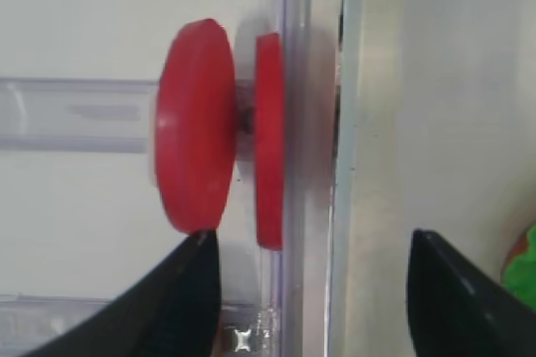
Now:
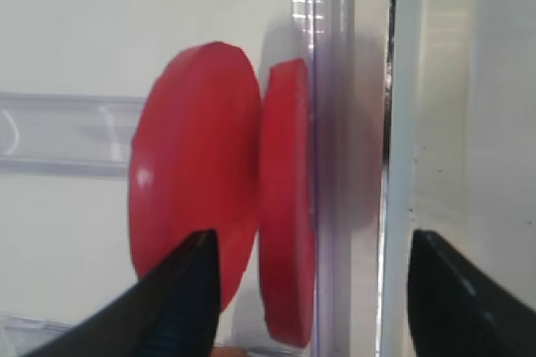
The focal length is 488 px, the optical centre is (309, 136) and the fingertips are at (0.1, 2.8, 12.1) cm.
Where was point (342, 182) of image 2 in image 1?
[299, 148]
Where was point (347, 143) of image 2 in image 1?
[304, 114]
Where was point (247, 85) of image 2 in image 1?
[227, 62]
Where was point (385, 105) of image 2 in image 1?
[337, 81]
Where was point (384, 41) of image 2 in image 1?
[334, 32]
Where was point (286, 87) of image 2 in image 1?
[271, 55]
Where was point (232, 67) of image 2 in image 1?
[219, 44]
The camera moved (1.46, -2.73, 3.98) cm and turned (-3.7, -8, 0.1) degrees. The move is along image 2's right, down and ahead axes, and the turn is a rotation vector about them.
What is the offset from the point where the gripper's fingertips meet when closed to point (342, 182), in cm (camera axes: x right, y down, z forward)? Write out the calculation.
In image 1: (299, 148)
Lens distortion: small
With the camera's turn undone = (299, 148) rotated by (3.7, 8, -0.1) degrees = (367, 116)
Shift in y = 116 - 182 = -66 px
Pixels from centre = 116 - 136 = -20 px
Depth = (focal length · move down - pixels from centre · move ahead) / shift = (488 · (-2.73) - (-20) · 3.98) / (-66) = (-1332.24 - (-79.6)) / (-66) = -1252.64 / (-66) = 19.0 cm
Right of the camera = (x - centre x) · depth / focal length = (342 - 309) · 19.0 / 488 = 1.3 cm
Down from the camera = (y - centre y) · depth / focal length = (182 - 136) · 19.0 / 488 = 1.8 cm
Offset = (right, down, depth) - fingertips = (1.3, 1.8, 19.0) - (0.1, 2.8, 12.1) = (1.2, -1.0, 6.9) cm
Between the fingers? no
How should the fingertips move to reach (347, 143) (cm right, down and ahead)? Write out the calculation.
In image 1: (304, 114)
Lens distortion: small
With the camera's turn undone = (304, 114) rotated by (3.7, 8, -0.1) degrees = (373, 82)
Shift in y = 82 - 143 = -61 px
Pixels from centre = 82 - 136 = -54 px
Depth = (focal length · move down - pixels from centre · move ahead) / shift = (488 · (-2.73) - (-54) · 3.98) / (-61) = (-1332.24 - (-214.92)) / (-61) = -1117.32 / (-61) = 18.3 cm
Right of the camera = (x - centre x) · depth / focal length = (347 - 309) · 18.3 / 488 = 1.4 cm
Down from the camera = (y - centre y) · depth / focal length = (143 - 136) · 18.3 / 488 = 0.3 cm
Offset = (right, down, depth) - fingertips = (1.4, 0.3, 18.3) - (0.1, 2.8, 12.1) = (1.3, -2.5, 6.2) cm
Between the fingers? no
